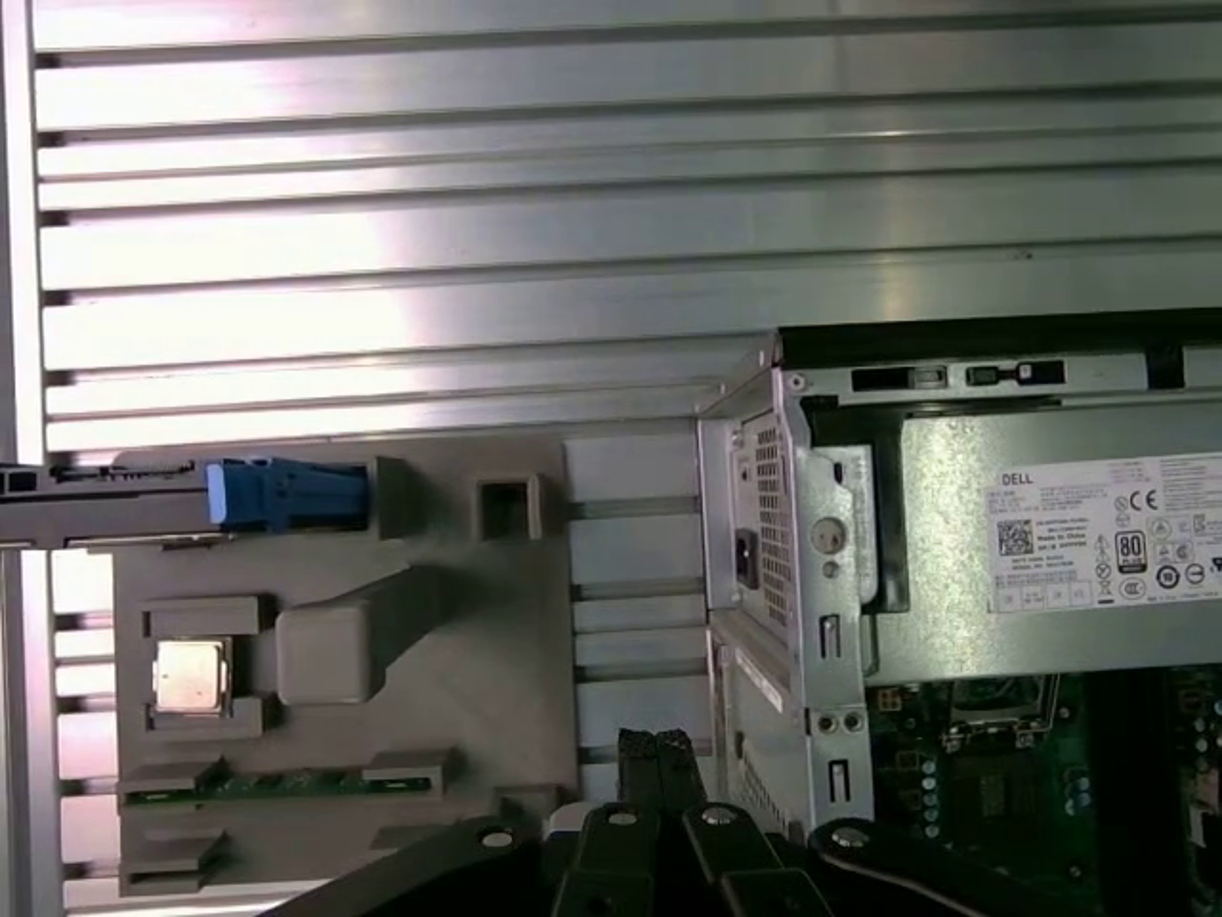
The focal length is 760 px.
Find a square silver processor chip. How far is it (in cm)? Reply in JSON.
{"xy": [188, 669], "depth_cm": 34.5}
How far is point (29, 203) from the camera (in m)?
0.369
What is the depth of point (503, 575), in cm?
36.4
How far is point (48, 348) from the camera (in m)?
0.368
